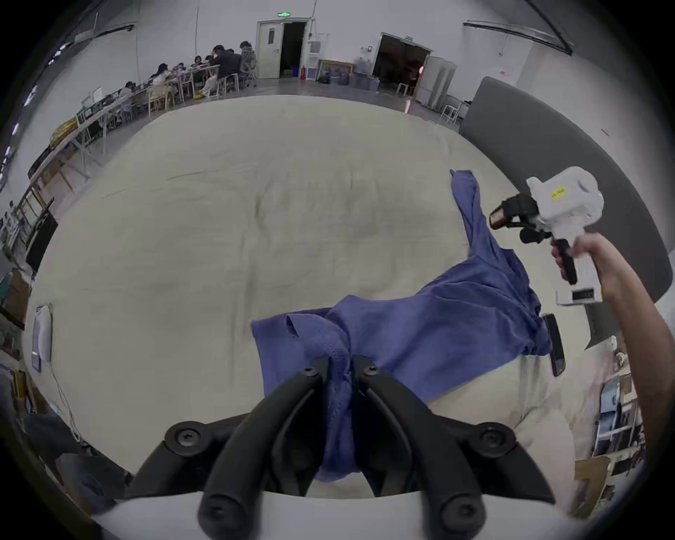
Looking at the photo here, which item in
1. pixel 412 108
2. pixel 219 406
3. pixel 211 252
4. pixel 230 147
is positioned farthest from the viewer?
pixel 412 108

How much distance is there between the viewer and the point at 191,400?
0.494ft

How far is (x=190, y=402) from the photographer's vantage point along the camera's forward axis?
15.0cm

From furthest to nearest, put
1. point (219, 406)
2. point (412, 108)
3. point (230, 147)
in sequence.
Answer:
1. point (412, 108)
2. point (230, 147)
3. point (219, 406)

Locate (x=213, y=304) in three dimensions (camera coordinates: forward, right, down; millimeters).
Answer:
(214, -154, 42)

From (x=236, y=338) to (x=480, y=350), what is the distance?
0.289 meters

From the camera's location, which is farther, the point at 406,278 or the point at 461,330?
the point at 406,278

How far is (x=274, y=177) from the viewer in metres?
0.357

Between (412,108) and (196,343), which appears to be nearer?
(196,343)

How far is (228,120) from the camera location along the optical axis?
1.739 ft

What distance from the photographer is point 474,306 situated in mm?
241

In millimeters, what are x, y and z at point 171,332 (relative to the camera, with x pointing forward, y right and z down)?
(184, -205, 76)

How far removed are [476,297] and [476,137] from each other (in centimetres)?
123.4

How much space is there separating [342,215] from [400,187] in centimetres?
17.8

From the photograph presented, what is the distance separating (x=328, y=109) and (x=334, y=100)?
25.2cm

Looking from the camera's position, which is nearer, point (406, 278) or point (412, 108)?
point (406, 278)

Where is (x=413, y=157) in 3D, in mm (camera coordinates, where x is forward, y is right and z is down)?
(519, 231, -343)

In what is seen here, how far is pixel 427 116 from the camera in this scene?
11.677ft

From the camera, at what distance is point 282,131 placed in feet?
1.596

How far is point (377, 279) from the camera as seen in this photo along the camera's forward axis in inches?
10.65

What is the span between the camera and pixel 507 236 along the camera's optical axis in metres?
0.409

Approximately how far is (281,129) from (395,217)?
455 mm

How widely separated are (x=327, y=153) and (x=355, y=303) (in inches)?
16.34
